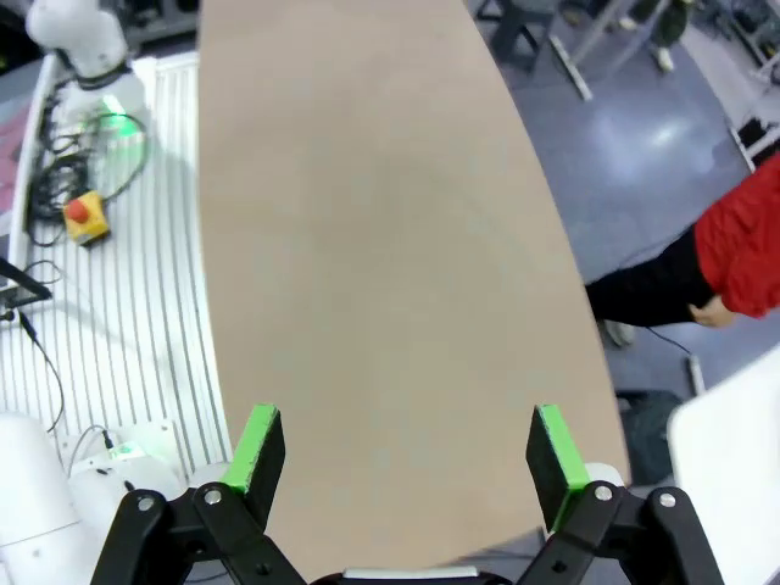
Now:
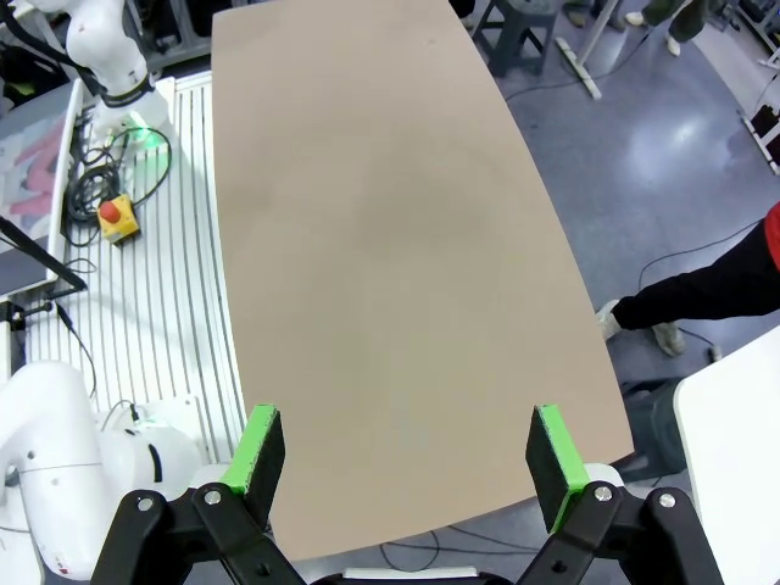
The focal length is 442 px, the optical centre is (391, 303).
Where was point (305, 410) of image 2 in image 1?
[299, 448]
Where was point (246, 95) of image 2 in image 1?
[234, 84]
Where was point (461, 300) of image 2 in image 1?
[467, 329]
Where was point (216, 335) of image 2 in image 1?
[194, 354]
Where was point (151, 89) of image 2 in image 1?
[128, 71]
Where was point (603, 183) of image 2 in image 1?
[589, 187]
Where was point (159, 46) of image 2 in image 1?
[138, 20]
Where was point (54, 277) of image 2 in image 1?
[15, 283]
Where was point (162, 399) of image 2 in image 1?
[136, 423]
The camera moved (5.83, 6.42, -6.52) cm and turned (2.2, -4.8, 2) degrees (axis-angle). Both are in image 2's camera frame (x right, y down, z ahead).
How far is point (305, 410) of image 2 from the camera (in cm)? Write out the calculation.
Same point in image 1: (299, 448)
Lens distortion: too large to triangulate
Estimated depth: about 63.1 cm
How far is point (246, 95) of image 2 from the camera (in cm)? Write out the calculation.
Same point in image 1: (234, 84)
Lens distortion: too large to triangulate
Estimated depth: about 79.7 cm
